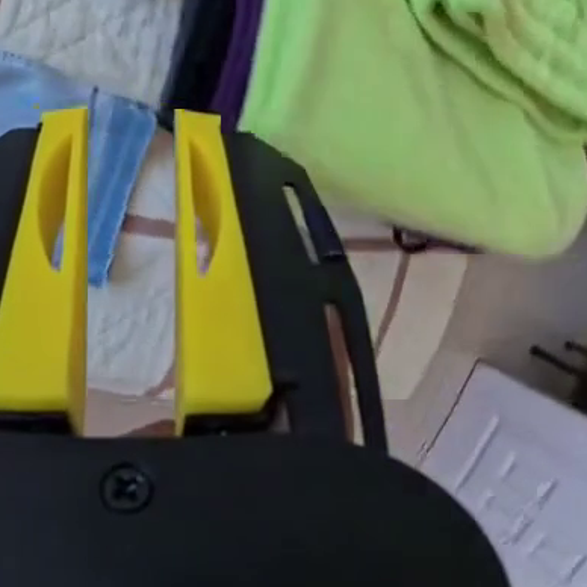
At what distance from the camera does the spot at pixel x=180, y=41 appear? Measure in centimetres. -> roughly 27.5 centimetres
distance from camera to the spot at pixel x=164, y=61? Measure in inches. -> roughly 11.6 inches
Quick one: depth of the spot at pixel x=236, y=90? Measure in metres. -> roughly 0.259 metres
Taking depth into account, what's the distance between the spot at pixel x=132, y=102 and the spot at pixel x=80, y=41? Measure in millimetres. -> roughly 66 millimetres
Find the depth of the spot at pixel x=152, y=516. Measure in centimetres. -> roughly 5.0 centimetres
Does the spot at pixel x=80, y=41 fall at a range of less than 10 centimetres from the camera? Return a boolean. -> false
